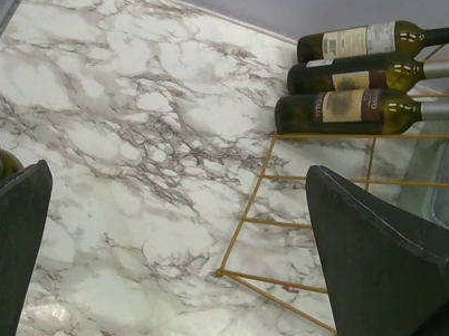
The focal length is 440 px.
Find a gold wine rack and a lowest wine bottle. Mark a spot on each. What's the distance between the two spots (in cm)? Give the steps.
Gold wine rack: pixel (242, 278), depth ≈ 61.1 cm
Lowest wine bottle: pixel (354, 111), depth ≈ 65.6 cm
Gap across the image ≈ 29.2 cm
Depth gap = 65.6 - 61.1 = 4.5 cm
Total distance = √(gap across the image² + depth gap²) = √(29.2² + 4.5²) = 29.5 cm
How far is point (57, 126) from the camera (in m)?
0.65
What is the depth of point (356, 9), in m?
0.85
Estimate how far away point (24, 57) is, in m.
0.69
